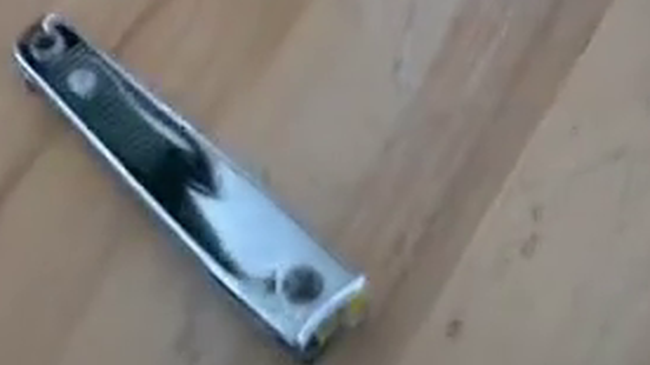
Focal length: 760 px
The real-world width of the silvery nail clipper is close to 1.5 cm.
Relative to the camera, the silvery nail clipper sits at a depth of 12.4 cm.
